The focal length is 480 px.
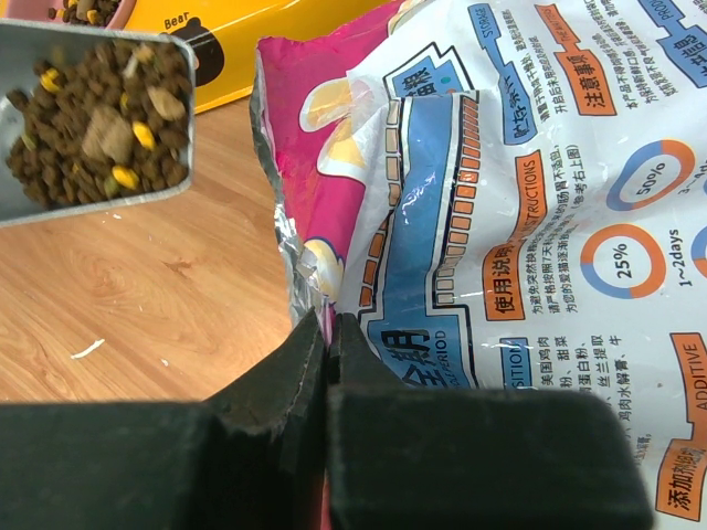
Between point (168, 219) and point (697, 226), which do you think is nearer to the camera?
point (697, 226)

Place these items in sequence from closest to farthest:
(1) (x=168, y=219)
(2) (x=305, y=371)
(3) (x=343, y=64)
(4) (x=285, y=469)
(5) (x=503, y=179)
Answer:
(4) (x=285, y=469) → (2) (x=305, y=371) → (5) (x=503, y=179) → (3) (x=343, y=64) → (1) (x=168, y=219)

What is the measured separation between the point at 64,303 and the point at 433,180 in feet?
1.14

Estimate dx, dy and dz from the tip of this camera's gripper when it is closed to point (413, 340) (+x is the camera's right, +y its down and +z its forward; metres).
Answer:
(0.028, 0.010, 0.022)

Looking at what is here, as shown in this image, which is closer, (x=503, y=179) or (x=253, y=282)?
(x=503, y=179)

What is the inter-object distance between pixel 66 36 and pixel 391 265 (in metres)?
0.15

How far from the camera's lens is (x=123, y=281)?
366mm

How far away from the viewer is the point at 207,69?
34.3 centimetres

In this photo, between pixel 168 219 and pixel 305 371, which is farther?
pixel 168 219

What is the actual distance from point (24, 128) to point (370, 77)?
154 mm

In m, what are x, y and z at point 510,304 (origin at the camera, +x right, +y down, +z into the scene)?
(0.057, 0.014, 0.173)

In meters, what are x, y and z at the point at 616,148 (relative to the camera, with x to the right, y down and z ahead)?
(0.084, -0.037, 0.151)

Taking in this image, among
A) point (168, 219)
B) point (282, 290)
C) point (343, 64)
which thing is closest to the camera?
point (343, 64)

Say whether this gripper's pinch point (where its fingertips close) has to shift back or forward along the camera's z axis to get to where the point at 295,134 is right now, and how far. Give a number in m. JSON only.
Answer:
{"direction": "forward", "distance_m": 0.031}

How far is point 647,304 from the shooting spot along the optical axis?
0.17 m

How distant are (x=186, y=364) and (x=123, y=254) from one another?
104mm

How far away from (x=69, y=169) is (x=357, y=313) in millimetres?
133

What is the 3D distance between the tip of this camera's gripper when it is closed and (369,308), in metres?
0.03

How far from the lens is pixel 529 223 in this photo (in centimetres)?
15.9

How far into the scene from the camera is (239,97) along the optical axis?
0.36 metres

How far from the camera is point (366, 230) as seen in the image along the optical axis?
0.494ft

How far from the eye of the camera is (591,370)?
6.48 inches

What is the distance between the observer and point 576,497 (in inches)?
1.16

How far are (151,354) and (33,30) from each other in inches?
9.19

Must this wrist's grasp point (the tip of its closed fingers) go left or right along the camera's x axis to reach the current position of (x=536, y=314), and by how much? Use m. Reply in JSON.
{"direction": "right", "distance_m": 0.073}

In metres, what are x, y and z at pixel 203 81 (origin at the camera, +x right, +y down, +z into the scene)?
(-0.112, -0.137, 0.351)

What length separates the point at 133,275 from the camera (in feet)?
1.20
